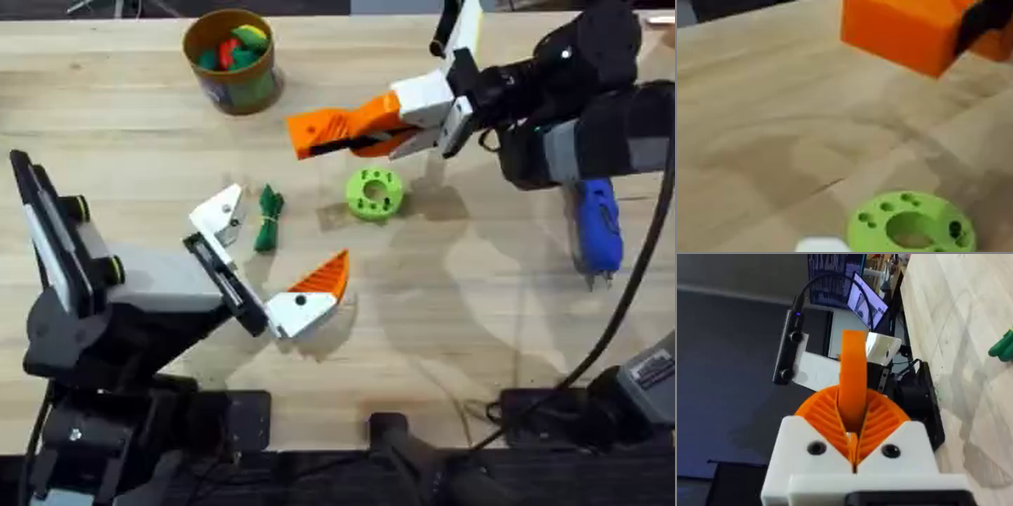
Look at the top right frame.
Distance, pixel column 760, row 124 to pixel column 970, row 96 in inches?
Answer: 8.4
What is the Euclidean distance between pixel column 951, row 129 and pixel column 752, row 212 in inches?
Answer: 8.1
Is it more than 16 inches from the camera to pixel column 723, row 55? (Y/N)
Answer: Y
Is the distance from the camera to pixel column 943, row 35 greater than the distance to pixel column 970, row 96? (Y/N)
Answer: N
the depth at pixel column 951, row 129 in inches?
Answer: 20.9
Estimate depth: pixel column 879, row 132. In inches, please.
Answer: 20.5
